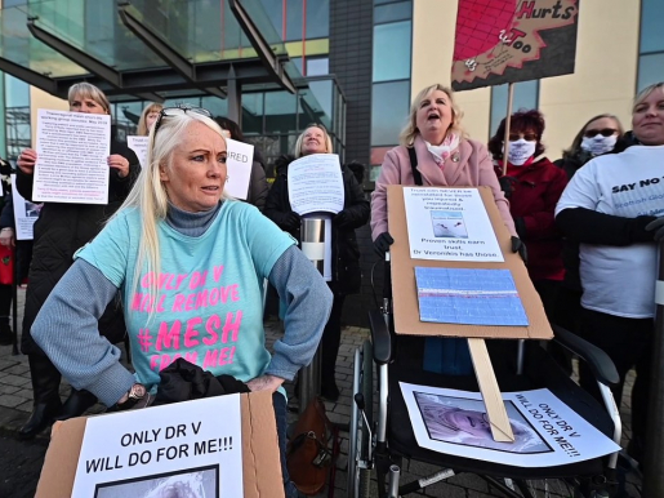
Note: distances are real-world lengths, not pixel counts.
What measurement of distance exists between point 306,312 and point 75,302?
772 mm

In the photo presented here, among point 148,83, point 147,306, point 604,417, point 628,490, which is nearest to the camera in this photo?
point 147,306

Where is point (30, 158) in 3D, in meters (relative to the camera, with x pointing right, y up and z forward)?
(-1.86, 0.56, 2.25)

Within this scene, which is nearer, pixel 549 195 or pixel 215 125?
pixel 215 125

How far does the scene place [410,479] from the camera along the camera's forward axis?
221cm

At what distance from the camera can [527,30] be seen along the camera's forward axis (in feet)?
8.17

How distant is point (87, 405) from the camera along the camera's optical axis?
4.63ft

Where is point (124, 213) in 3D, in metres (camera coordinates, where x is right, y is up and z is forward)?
(-0.79, 0.13, 1.42)

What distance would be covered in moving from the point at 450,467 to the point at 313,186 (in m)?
1.85

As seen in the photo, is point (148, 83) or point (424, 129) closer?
point (424, 129)

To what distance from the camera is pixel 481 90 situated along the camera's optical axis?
7993 millimetres

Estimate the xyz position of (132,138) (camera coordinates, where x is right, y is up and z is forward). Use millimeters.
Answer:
(-1483, 815, 2758)

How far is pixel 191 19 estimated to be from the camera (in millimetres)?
5618

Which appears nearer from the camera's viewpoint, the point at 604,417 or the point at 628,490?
the point at 604,417

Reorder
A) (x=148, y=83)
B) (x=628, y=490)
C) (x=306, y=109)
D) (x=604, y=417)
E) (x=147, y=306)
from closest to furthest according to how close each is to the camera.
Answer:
(x=147, y=306), (x=604, y=417), (x=628, y=490), (x=148, y=83), (x=306, y=109)

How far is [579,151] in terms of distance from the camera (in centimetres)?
325

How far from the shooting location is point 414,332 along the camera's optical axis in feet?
5.55

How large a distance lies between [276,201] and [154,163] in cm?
163

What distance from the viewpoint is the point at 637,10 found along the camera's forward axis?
718 centimetres

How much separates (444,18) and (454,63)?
6272mm

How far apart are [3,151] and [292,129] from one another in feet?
30.7

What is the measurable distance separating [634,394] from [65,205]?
3.65 meters

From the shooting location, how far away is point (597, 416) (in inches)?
62.6
